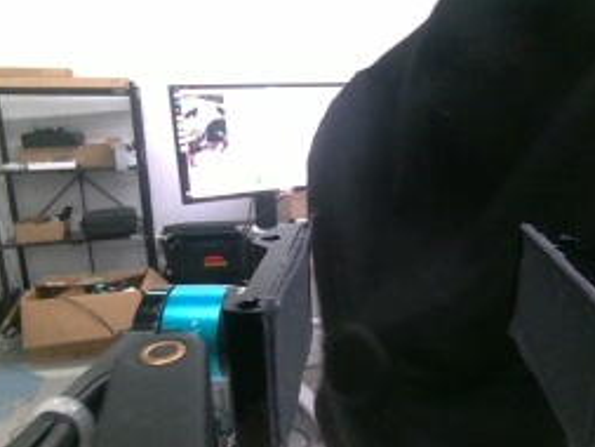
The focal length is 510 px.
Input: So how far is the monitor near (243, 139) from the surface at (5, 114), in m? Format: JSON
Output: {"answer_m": 1.72}
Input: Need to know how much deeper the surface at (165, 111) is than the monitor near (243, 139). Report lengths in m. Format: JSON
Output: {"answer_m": 1.20}
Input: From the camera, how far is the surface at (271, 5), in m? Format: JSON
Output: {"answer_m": 2.90}
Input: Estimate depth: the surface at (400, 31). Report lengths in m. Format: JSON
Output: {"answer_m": 3.05}
